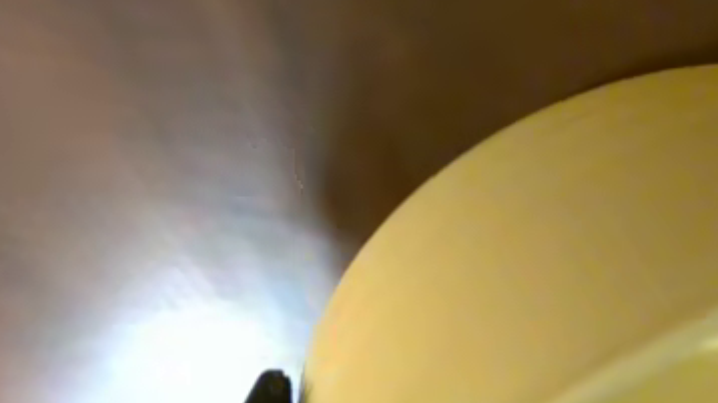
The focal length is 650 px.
Operator: I'd like the distance from the camera to the spot at pixel [147, 361].
Robot: approx. 12.2 centimetres
Operator: the spot at pixel [488, 227] vs the spot at pixel [472, 77], which is further away
Robot: the spot at pixel [472, 77]
Operator: Could you check which is nearer to the camera, the spot at pixel [426, 315] or the spot at pixel [303, 89]?
Robot: the spot at pixel [426, 315]
Operator: What distance is the spot at pixel [325, 51] from the camera at?
Robot: approx. 8.7 centimetres
